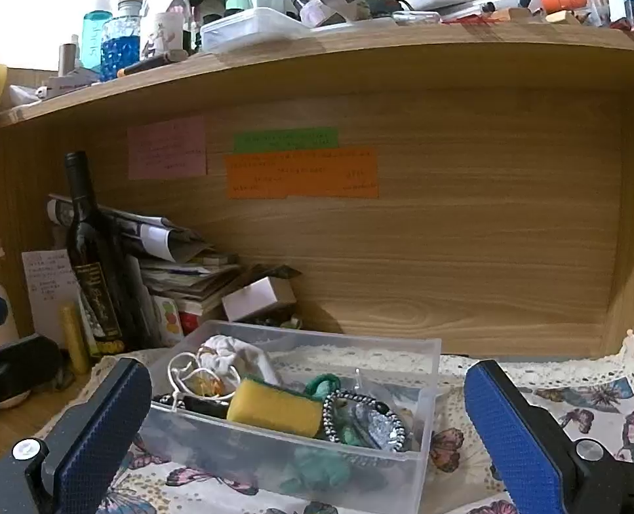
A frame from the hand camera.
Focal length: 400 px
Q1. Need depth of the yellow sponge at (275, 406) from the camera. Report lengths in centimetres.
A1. 27.3 centimetres.

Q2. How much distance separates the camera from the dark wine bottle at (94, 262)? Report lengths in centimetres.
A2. 41.4 centimetres.

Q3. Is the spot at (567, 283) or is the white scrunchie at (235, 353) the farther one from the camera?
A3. The spot at (567, 283).

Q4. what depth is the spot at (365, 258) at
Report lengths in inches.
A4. 20.3 inches.

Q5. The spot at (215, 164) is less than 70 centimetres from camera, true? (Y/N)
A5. Y.

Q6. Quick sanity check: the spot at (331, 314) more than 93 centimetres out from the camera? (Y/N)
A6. N.

